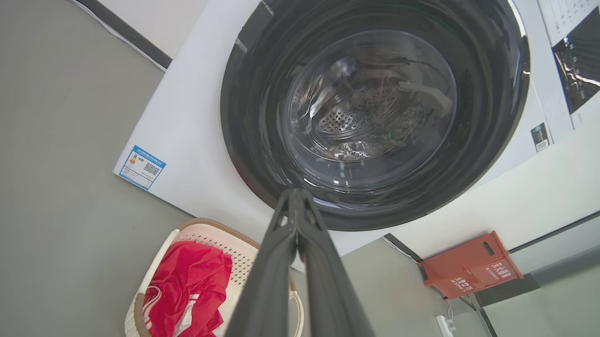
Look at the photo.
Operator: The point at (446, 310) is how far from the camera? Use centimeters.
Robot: 139.4 cm
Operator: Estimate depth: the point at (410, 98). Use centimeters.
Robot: 40.7 cm
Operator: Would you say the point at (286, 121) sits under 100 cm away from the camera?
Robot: yes
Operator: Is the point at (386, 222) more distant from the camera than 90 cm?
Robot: no
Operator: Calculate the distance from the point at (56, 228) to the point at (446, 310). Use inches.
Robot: 73.3 in
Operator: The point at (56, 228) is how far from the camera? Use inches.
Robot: 15.7 in
